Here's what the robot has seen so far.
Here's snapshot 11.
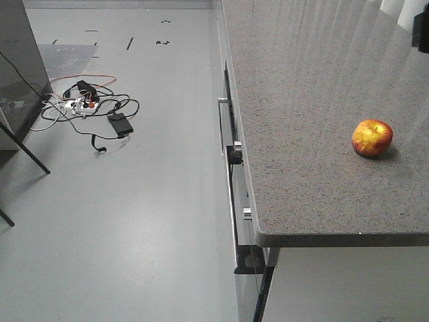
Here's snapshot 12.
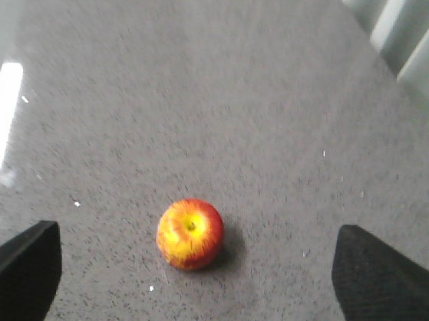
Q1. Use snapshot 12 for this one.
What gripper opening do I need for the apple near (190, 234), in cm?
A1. about 6.9 centimetres

